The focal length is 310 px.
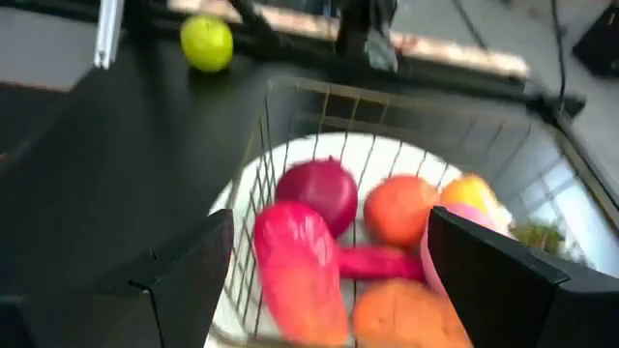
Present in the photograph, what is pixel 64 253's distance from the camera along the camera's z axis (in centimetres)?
27.5

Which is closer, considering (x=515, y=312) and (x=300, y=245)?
(x=515, y=312)

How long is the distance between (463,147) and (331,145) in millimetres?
203

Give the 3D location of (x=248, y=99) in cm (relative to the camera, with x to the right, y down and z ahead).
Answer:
(-8.6, -10.4, 45.5)

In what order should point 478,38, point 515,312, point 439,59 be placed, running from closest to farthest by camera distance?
1. point 515,312
2. point 439,59
3. point 478,38

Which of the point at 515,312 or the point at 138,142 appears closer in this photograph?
the point at 515,312

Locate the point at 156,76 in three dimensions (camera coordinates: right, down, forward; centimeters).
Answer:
(-22.0, -13.7, 45.5)

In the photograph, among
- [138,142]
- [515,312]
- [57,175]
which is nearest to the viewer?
[515,312]

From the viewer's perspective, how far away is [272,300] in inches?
9.01

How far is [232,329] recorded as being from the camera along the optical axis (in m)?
0.256

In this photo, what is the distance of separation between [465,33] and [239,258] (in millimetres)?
3239

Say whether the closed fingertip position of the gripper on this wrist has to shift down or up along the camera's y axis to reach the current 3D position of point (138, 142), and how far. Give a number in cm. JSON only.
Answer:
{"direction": "up", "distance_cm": 5.2}

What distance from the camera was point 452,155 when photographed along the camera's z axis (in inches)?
17.53

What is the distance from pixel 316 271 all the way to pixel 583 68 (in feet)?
11.865

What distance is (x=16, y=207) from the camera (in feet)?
0.971

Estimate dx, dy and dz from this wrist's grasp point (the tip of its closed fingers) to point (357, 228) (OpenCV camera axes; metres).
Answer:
(0.043, 0.043, 0.229)

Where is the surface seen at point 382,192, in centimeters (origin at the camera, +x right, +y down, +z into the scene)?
(7.2, 2.1, 30.4)

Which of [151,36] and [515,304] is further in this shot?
[151,36]

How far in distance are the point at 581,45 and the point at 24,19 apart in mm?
3727

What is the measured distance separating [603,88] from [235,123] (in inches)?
130.95

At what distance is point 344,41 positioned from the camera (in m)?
0.531

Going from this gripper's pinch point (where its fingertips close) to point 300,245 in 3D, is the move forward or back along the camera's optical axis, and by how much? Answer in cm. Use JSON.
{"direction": "forward", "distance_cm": 11.8}

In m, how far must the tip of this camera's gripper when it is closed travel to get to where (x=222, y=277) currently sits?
0.041

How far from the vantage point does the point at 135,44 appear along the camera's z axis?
1.642ft

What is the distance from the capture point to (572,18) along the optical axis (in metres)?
3.236

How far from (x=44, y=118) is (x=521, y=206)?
59.9cm

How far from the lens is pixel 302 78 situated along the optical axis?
1.671 feet
